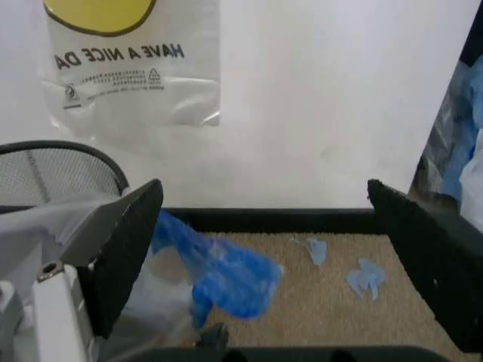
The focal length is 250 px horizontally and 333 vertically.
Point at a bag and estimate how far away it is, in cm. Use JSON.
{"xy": [130, 68], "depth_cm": 38.1}
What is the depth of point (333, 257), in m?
0.50
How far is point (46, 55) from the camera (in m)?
0.37
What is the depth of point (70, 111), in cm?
37.6
